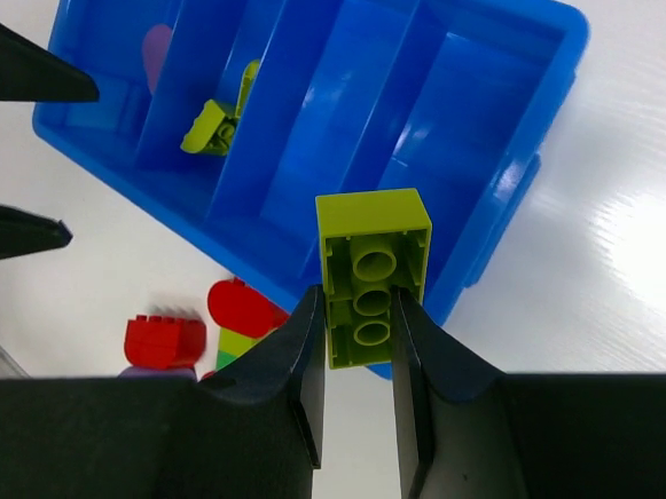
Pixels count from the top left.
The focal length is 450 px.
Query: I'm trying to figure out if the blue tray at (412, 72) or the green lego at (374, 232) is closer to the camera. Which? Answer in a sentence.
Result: Checking the blue tray at (412, 72) against the green lego at (374, 232), the one with less depth is the green lego.
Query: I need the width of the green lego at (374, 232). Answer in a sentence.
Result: The true width of the green lego at (374, 232) is 1.2 in.
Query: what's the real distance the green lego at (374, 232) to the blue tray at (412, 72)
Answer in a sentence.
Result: The actual distance between the green lego at (374, 232) and the blue tray at (412, 72) is close to 7.1 in.
